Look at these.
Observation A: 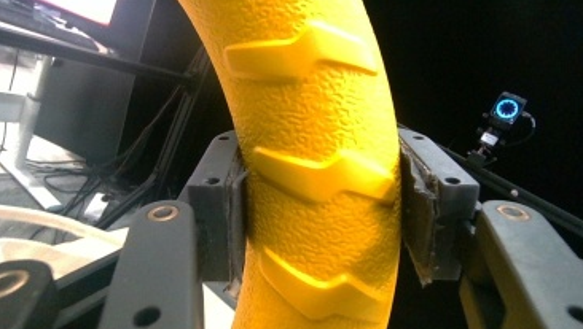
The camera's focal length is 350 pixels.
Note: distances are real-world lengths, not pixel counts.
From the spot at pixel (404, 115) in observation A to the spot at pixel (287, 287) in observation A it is 1141 millimetres.
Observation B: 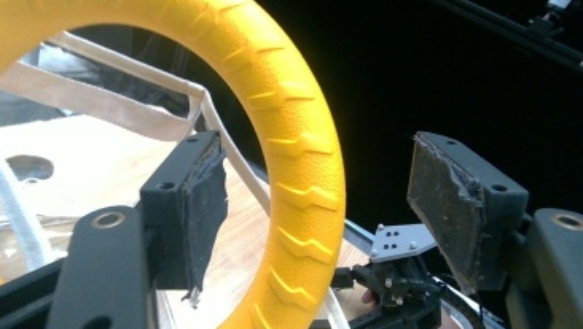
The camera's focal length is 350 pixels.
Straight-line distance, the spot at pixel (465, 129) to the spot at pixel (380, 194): 365 millimetres.
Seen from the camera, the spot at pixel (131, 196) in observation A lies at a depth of 1622 millimetres.
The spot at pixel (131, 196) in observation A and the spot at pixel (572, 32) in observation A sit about 1742 millimetres from each other.
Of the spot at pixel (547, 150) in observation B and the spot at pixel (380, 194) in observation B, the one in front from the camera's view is the spot at pixel (547, 150) in observation B.
